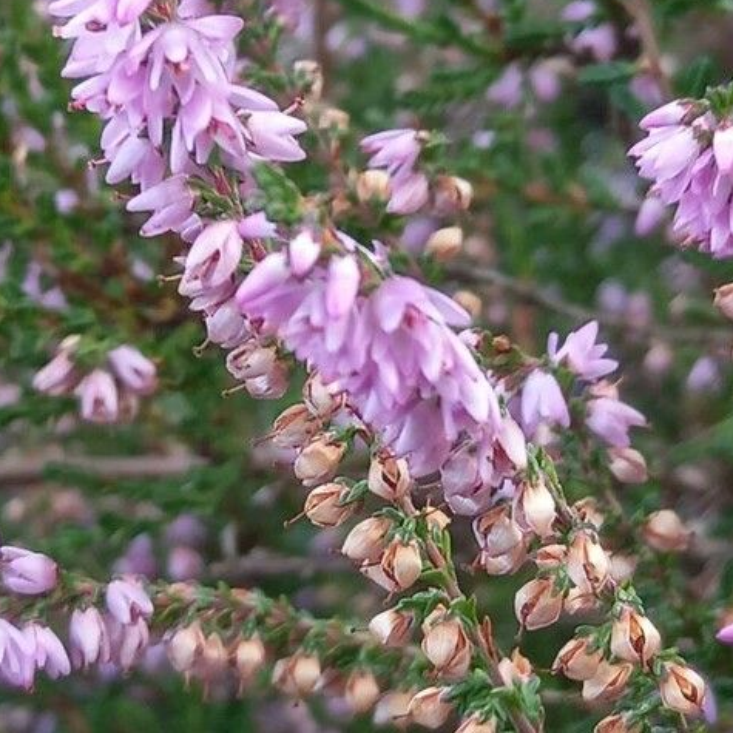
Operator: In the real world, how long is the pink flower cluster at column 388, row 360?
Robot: Approx. 0.7 inches
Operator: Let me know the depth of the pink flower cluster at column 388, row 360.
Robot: Approx. 4.6 inches
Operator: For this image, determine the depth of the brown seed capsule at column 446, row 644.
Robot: Approx. 5.1 inches
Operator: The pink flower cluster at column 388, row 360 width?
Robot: Approx. 0.3 inches
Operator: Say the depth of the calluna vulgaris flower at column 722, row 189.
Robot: Approx. 5.3 inches
